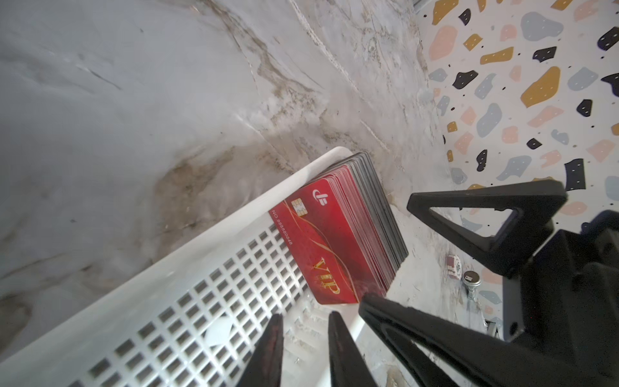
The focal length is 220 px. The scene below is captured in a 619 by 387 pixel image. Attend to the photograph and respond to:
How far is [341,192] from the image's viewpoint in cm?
13.1

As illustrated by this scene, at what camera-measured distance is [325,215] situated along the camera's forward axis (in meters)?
0.14

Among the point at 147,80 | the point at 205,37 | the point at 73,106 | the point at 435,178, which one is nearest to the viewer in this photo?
the point at 73,106

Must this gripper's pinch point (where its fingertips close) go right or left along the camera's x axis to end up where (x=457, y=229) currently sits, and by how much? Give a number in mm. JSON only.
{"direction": "right", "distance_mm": 112}

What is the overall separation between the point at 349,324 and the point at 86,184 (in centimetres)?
16.2

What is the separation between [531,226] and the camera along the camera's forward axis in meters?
0.13

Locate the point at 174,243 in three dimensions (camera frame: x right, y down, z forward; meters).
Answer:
(-0.071, 0.022, 0.118)

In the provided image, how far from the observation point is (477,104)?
1.505 ft

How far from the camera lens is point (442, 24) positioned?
47.4 centimetres

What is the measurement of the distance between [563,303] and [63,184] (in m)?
0.24

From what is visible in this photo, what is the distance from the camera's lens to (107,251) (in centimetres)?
10.1

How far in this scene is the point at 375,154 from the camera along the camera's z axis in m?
0.27

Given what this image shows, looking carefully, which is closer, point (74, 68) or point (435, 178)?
point (74, 68)

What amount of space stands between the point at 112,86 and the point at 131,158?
35 mm

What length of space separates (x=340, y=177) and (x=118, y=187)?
0.381ft

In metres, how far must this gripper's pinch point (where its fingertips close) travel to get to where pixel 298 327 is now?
0.08

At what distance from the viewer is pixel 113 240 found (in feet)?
0.34

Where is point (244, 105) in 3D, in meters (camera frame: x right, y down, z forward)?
(-0.045, -0.066, 0.159)

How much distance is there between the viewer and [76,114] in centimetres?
10.1

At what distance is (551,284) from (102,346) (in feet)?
0.75

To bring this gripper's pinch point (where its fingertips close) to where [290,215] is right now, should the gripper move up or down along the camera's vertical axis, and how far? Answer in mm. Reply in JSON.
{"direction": "up", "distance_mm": 41}

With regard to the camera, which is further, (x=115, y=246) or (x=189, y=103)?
(x=189, y=103)

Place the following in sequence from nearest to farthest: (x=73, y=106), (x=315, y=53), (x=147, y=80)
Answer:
1. (x=73, y=106)
2. (x=147, y=80)
3. (x=315, y=53)

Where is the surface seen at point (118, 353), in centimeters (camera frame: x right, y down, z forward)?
(-8.4, 6.4, 9.7)

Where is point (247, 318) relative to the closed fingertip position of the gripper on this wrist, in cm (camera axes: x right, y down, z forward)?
(-3.7, 1.9, 4.2)

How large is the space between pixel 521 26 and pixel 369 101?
37.8cm

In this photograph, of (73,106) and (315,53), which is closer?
(73,106)
